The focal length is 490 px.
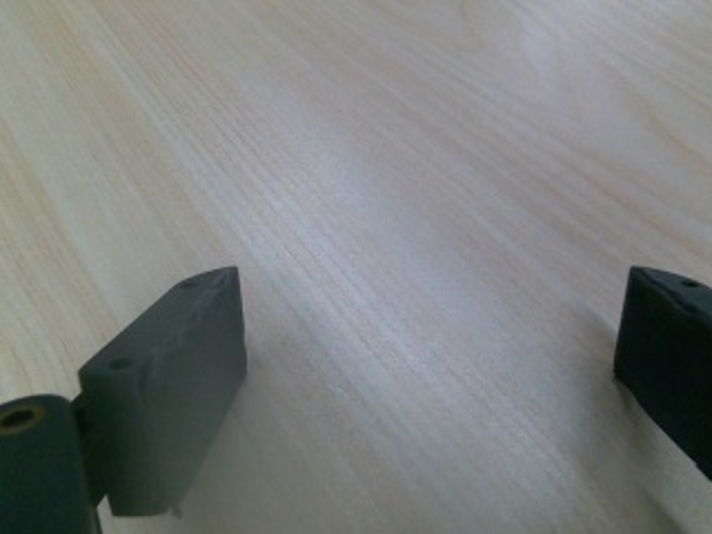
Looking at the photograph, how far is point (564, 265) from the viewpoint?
11.1 cm

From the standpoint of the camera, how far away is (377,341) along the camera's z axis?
10.6 centimetres

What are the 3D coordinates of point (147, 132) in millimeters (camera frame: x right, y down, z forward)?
(-58, -38, 140)

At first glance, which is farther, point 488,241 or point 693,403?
point 488,241

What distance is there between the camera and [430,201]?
123 millimetres

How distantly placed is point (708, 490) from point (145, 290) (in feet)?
0.408

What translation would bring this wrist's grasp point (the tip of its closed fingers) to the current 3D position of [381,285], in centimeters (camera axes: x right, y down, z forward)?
(-1.0, -0.2, 0.0)

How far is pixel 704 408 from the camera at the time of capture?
6.7 centimetres

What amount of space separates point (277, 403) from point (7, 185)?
96mm

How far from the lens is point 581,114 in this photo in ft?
0.441

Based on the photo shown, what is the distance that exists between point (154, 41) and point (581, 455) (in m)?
0.169

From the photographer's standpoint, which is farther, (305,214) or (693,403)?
(305,214)

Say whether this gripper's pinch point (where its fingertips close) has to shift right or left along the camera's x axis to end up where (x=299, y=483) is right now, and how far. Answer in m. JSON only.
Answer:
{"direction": "left", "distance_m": 0.027}

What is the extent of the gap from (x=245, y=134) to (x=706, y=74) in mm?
139

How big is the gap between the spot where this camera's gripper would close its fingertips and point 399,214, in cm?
2.3

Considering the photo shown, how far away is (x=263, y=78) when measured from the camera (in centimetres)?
14.8

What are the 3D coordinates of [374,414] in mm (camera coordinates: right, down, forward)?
(4, 30, 98)

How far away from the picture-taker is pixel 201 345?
7.2cm

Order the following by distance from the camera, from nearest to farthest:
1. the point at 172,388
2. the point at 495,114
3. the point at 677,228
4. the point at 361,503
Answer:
1. the point at 172,388
2. the point at 361,503
3. the point at 677,228
4. the point at 495,114

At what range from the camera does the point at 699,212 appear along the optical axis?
0.381 ft

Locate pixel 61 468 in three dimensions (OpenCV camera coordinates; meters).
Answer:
(-0.029, 0.020, 0.050)

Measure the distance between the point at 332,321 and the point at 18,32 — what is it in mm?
149

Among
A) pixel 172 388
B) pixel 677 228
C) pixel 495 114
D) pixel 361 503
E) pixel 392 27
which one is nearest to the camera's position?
pixel 172 388

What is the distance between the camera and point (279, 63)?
0.497 ft

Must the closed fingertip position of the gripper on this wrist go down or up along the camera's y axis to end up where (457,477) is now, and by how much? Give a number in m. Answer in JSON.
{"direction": "down", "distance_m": 0.034}

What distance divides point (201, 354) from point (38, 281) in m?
0.070

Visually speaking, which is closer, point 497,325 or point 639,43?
point 497,325
